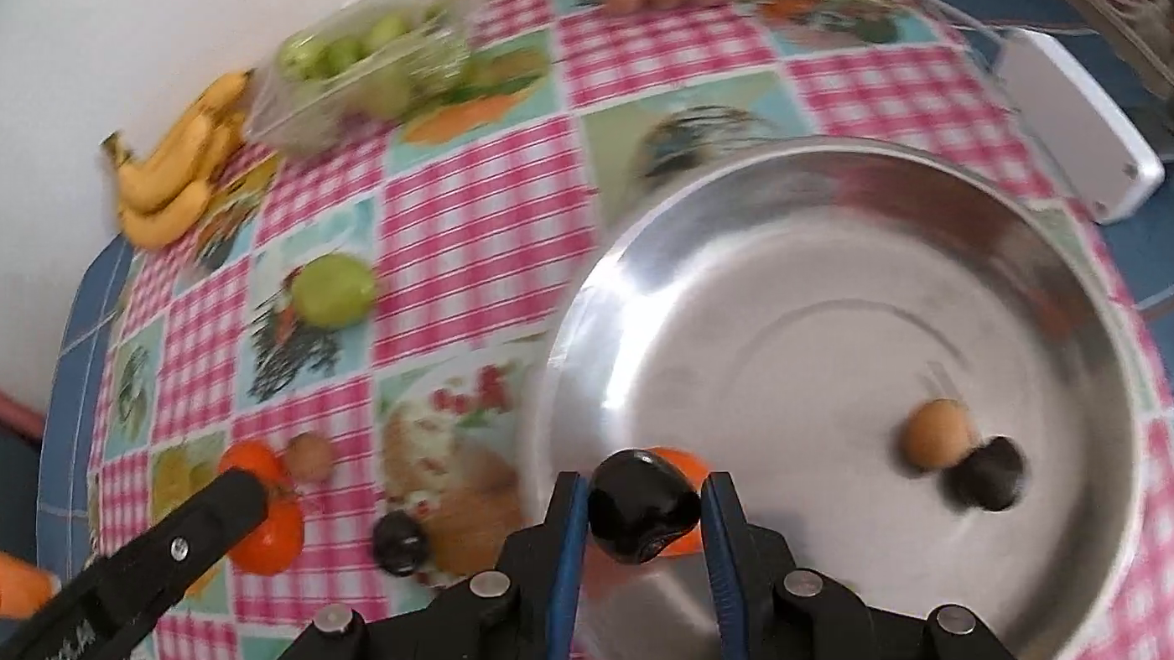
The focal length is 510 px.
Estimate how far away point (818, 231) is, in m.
0.21
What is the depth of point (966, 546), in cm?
15.7
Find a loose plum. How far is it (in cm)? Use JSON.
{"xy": [401, 542], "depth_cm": 17.8}
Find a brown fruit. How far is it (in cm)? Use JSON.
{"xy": [937, 435], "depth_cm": 15.5}
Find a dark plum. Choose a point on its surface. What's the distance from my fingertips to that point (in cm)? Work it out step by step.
Where the fingertips would meet: at (642, 497), depth ≈ 12.9 cm
Dark plum: at (641, 505), depth ≈ 11.9 cm
Forward = object depth − fingertip depth = 11.9 − 12.9 = -1.0 cm
Right of the fingertips ≈ 0.0 cm
Down from the fingertips ≈ -0.1 cm
Distance = √(forward² + right² + down²) = √((-1.0)² + 0.0² + (-0.1)²) = 1.0 cm
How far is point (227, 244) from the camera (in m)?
0.30
